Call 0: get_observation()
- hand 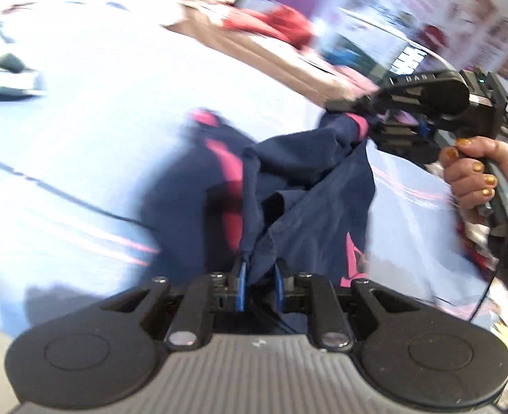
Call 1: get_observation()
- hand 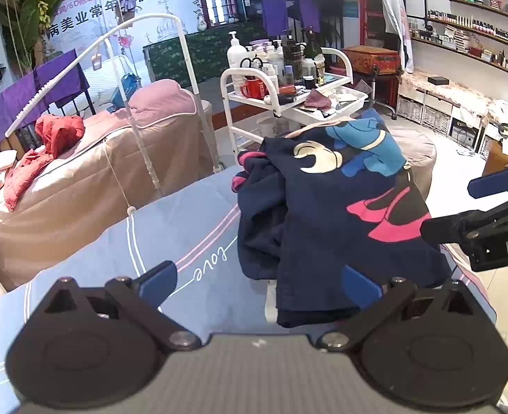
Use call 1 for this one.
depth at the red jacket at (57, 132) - 97.3cm
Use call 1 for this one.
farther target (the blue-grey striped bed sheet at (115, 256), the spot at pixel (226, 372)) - The blue-grey striped bed sheet at (115, 256)
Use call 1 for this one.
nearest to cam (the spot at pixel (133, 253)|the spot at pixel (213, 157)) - The spot at pixel (133, 253)
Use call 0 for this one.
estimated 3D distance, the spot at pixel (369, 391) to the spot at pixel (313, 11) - 238.0cm
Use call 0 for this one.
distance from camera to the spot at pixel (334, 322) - 7.0cm
